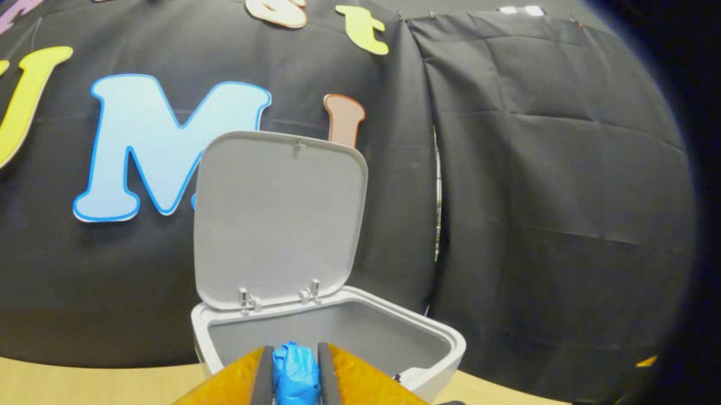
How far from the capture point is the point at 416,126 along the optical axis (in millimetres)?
967

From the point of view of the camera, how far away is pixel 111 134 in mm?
316

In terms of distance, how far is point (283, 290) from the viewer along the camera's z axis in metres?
0.291

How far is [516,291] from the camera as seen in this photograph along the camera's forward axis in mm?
731

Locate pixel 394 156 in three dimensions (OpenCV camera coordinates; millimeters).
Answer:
(116, -169, 868)

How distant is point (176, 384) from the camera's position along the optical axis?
31.8 cm

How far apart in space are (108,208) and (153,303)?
222 millimetres

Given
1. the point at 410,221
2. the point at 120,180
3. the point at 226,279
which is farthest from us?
the point at 410,221

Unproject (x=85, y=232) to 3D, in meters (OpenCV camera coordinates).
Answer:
(-0.461, 0.045, 0.281)

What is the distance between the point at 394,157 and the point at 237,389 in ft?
2.777

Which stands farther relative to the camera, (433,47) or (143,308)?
(433,47)

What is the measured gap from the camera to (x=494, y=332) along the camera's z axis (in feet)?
2.409

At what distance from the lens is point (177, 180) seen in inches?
16.17

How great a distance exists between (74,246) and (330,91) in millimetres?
726

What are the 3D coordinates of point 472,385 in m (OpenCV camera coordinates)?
(0.300, 0.453, 0.458)

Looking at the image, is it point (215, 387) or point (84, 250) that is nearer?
point (215, 387)

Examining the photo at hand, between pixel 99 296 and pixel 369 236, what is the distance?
685 mm

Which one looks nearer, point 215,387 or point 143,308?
point 215,387

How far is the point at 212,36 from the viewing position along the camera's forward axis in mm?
443

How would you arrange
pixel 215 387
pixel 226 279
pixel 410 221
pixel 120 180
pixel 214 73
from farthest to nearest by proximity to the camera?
pixel 410 221
pixel 214 73
pixel 120 180
pixel 226 279
pixel 215 387

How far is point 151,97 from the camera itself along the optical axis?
0.364m

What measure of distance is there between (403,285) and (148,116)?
91.0cm

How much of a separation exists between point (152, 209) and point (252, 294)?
0.296 m
